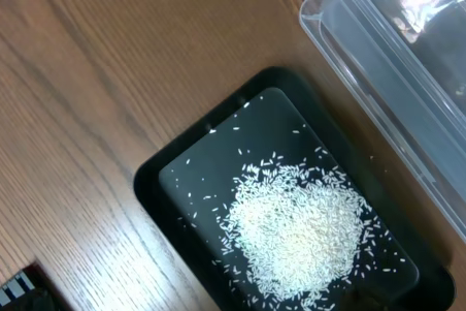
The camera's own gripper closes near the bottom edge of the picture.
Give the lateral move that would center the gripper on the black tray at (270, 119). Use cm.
I'd say 7.8 centimeters to the right.

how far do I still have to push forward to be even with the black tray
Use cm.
Still 26.7 centimeters.

